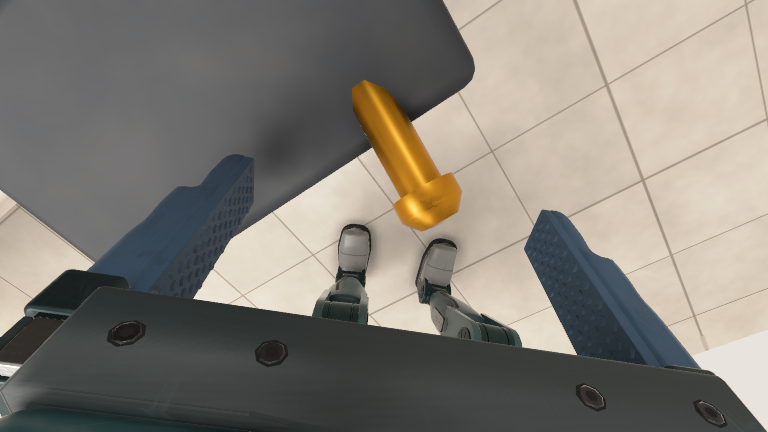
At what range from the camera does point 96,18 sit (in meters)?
0.133

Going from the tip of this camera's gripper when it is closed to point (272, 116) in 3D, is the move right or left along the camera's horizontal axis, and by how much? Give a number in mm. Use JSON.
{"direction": "left", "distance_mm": 48}

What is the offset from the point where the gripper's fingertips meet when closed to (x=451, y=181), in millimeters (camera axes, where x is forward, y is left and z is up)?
(-13, -19, 8)

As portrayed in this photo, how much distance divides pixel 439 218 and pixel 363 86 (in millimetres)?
56

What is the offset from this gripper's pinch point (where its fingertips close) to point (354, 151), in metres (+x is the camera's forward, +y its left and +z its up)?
(0.005, 0.017, 0.022)

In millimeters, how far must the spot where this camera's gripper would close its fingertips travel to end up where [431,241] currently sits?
1010

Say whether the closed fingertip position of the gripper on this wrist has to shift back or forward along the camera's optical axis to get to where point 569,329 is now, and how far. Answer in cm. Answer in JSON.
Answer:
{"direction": "back", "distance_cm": 3.3}

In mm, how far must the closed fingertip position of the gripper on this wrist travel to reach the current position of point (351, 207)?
952

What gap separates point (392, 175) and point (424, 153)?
0.014 meters

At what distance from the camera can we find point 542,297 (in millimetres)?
1260

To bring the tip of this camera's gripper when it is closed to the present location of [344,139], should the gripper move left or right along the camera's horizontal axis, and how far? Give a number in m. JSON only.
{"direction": "left", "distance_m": 0.021}

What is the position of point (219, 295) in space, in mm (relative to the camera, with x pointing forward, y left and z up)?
(1277, 542, -262)

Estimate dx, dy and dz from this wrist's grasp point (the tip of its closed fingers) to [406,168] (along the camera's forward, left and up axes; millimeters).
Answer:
(-12, -3, 13)

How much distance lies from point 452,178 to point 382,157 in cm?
2.7

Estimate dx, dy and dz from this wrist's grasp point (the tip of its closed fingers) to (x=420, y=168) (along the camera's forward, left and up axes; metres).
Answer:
(-0.012, -0.008, 0.013)

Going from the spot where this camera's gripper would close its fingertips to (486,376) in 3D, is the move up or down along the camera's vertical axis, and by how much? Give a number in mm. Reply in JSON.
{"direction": "down", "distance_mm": 29}

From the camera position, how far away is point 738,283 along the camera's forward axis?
1218 mm

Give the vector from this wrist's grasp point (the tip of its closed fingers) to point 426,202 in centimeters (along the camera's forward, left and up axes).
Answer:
(-1.8, -1.0, 0.1)

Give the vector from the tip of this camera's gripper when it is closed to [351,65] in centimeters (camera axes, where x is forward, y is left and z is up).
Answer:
(-1.3, 1.7, 5.0)

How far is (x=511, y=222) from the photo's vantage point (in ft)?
3.665
